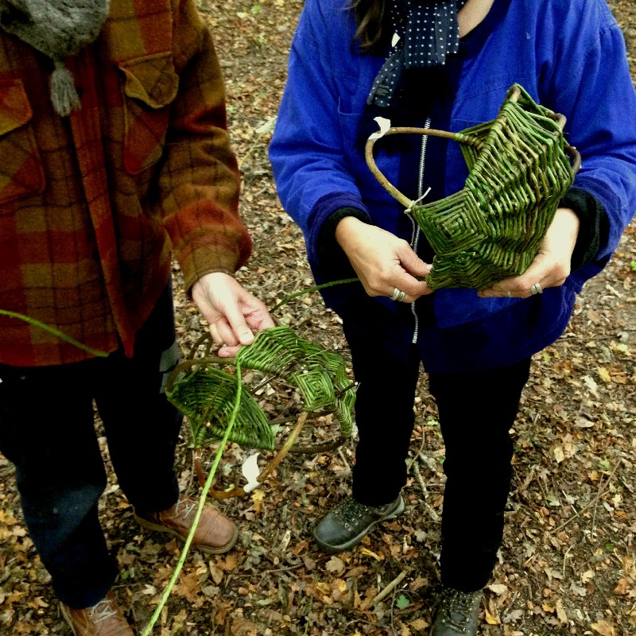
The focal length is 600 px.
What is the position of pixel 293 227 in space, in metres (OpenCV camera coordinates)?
(-0.18, -0.67, 4.46)

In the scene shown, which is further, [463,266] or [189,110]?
[189,110]

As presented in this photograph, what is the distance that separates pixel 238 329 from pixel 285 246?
292 centimetres

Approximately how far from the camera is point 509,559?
2.65 m

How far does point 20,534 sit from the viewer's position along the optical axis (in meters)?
2.61

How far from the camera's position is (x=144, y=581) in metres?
2.52

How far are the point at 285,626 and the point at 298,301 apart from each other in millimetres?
1979

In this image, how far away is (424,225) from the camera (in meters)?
1.13

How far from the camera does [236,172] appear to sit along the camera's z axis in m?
1.76

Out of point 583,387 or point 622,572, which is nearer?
point 622,572

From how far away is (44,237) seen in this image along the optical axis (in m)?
1.43

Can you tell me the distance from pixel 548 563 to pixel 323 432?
121 centimetres

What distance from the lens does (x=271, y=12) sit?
23.0 feet

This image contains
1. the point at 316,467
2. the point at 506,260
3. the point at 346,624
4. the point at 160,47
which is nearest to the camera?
the point at 506,260

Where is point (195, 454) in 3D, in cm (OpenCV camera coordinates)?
(-61, 68, 298)

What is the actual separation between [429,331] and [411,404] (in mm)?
569

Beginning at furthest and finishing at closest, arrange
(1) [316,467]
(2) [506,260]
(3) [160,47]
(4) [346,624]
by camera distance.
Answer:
(1) [316,467], (4) [346,624], (3) [160,47], (2) [506,260]

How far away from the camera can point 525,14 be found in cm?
133

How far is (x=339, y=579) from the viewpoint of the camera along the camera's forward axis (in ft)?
8.45

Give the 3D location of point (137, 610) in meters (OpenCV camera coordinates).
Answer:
(-0.73, 1.19, 2.44)

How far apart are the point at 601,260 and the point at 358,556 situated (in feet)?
5.75

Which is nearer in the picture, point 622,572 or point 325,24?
point 325,24

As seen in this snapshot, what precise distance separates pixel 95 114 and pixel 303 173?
0.51 metres
